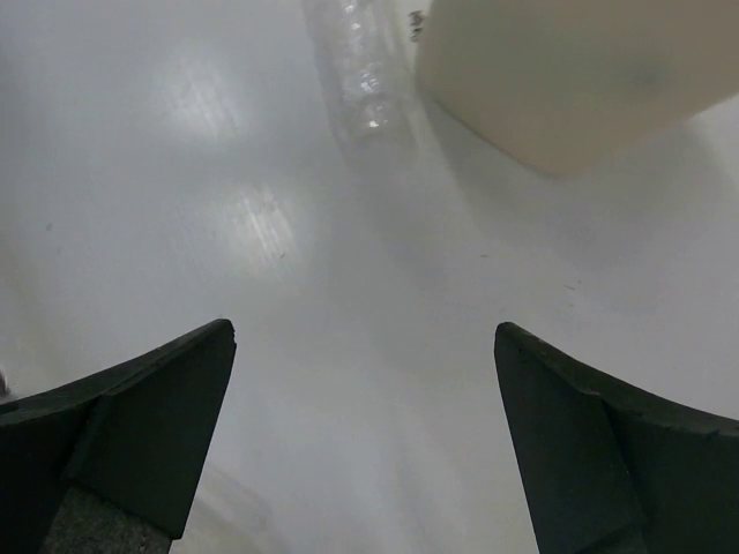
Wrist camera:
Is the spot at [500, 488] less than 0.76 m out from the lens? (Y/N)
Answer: Y
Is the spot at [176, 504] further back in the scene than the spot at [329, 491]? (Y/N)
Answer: N
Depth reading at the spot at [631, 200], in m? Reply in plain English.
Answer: Its depth is about 0.409 m.
